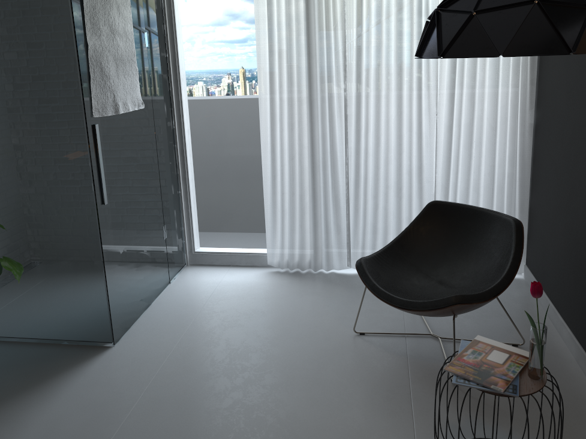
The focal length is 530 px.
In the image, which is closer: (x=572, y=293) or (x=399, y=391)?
(x=399, y=391)

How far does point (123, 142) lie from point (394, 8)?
1.94 meters

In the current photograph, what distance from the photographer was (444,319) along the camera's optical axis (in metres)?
3.25

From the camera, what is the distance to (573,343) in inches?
111

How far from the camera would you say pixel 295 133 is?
3723 mm

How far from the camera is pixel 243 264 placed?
417cm

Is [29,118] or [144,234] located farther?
[144,234]

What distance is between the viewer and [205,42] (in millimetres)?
3734

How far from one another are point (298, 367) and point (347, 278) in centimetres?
114

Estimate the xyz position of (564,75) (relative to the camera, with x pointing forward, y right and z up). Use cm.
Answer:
(285, 150, 79)

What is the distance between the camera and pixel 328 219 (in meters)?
3.87

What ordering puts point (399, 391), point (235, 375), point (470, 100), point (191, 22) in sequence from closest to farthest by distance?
1. point (399, 391)
2. point (235, 375)
3. point (470, 100)
4. point (191, 22)

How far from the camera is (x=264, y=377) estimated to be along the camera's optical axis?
9.08 feet

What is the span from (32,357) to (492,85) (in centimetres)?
323

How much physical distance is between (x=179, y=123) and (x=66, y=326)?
1.60 meters

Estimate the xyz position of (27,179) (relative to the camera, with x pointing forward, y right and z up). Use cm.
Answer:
(288, -144, 22)

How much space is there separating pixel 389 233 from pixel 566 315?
127 cm

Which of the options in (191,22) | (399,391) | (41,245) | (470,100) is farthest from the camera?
(191,22)

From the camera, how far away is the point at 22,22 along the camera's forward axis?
261 centimetres

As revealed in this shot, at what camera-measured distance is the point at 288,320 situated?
332 centimetres

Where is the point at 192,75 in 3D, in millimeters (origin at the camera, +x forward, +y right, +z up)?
(3823, -736, 1061)

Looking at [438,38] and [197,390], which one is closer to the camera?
[438,38]

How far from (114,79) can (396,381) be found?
2230mm
